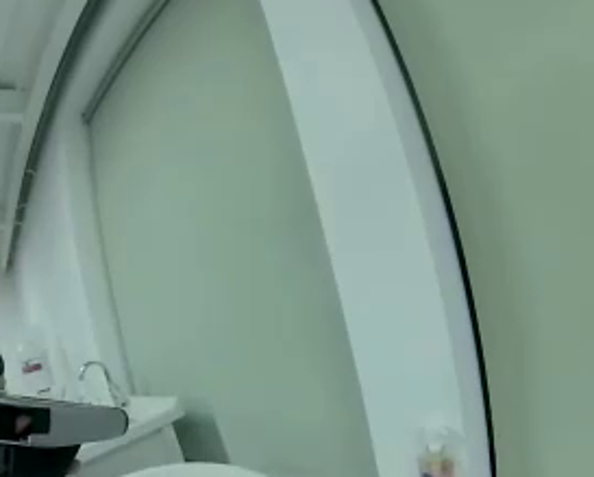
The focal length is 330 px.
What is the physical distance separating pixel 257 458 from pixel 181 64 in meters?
1.614

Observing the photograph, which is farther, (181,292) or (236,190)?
(181,292)

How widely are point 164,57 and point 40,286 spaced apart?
246.6cm

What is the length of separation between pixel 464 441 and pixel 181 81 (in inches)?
60.03

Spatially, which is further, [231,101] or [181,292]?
[181,292]

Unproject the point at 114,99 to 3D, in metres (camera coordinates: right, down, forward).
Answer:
(-1.013, -0.833, 1.767)

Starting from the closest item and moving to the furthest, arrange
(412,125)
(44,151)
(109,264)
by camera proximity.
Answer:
1. (412,125)
2. (109,264)
3. (44,151)

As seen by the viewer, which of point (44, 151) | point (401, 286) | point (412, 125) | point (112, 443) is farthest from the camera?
point (44, 151)

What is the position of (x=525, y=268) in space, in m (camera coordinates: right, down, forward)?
(0.452, 0.038, 0.580)

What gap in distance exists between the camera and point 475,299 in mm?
635

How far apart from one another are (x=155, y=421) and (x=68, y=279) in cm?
138.1

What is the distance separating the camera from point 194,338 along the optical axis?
1.262 metres

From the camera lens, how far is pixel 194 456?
4.324ft

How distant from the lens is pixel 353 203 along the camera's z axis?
25.22 inches

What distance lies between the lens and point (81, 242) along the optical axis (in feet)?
5.925

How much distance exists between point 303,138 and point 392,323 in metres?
0.425

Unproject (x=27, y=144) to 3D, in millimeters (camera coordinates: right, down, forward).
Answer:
(-2082, -857, 2244)

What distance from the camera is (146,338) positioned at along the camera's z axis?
1.542 meters

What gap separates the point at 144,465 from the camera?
3.134ft

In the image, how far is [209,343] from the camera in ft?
3.938

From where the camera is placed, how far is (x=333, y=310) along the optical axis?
33.68 inches

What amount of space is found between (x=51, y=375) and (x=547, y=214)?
340.0 centimetres

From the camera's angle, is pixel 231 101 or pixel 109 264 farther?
pixel 109 264
